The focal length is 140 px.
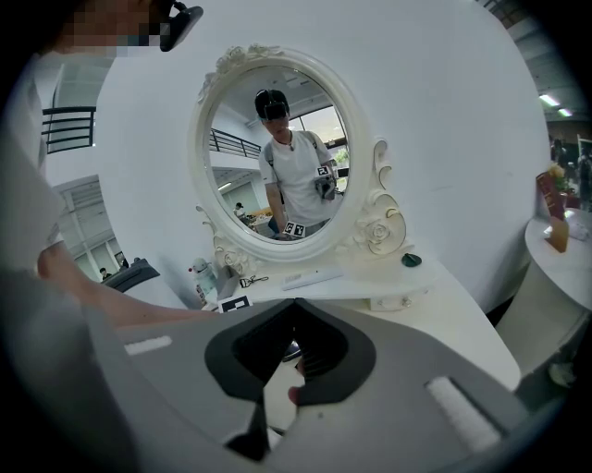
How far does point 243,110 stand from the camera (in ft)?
11.111

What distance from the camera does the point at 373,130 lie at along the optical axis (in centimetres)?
26.2

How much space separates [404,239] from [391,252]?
52 millimetres

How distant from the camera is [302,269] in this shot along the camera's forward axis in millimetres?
443

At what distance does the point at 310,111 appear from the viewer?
11.423ft

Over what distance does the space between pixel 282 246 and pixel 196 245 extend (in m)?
0.404

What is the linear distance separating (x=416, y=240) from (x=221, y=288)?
25.93 inches

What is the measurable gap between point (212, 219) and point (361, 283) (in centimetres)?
50.3

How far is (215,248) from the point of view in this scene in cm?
50.4

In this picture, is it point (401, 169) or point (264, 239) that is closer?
point (401, 169)

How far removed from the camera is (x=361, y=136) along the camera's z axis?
271mm

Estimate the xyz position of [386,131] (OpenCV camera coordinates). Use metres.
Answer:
(0.215, -0.240, 0.257)

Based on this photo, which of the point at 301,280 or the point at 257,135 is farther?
the point at 257,135

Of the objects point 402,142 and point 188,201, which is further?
point 188,201

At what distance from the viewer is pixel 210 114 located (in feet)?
1.098

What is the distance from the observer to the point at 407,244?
339mm

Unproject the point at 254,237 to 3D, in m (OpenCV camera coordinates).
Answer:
(-0.141, 0.020, 0.469)

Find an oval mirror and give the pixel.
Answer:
(277,158)
